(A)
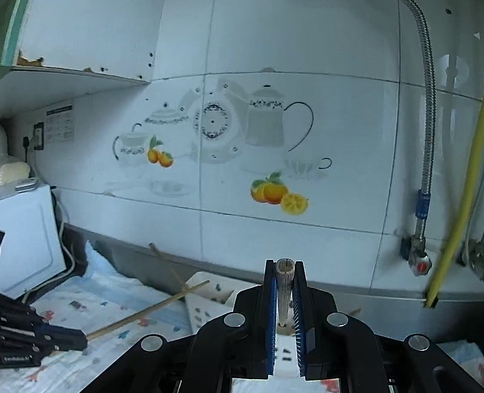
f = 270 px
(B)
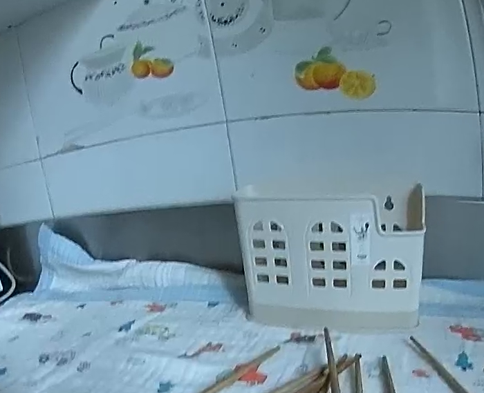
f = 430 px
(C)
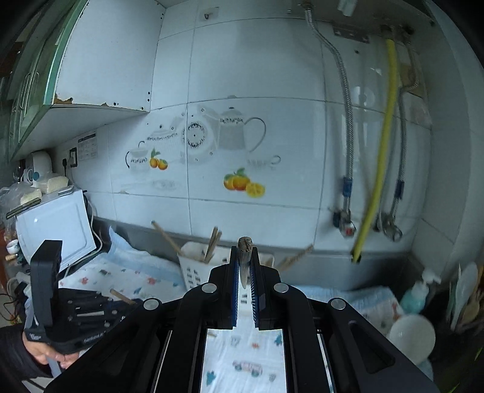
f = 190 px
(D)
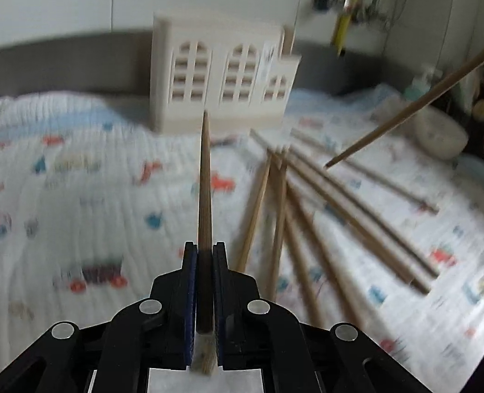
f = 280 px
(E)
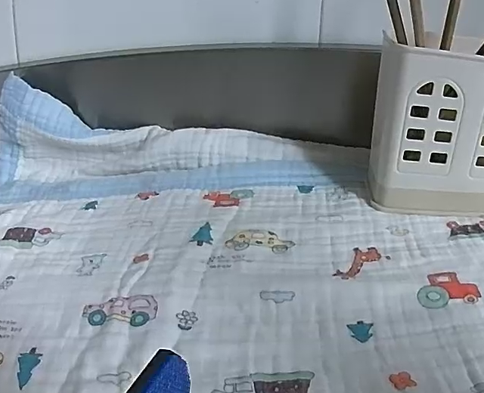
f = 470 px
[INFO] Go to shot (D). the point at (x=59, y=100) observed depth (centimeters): 30.7
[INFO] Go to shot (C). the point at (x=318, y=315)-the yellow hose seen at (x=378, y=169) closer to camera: point at (x=318, y=315)
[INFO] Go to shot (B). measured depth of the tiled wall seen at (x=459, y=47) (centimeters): 46.7
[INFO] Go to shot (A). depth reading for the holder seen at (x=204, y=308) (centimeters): 36.8
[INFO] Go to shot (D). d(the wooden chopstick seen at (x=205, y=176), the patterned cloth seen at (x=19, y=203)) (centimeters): 18.3
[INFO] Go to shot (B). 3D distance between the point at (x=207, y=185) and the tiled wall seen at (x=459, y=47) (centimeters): 39.4
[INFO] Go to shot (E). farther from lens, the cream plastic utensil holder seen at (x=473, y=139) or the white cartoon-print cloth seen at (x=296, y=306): cream plastic utensil holder
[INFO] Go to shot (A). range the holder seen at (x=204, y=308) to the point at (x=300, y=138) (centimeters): 30.2
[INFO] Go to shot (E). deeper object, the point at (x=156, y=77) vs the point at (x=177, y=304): point at (x=156, y=77)
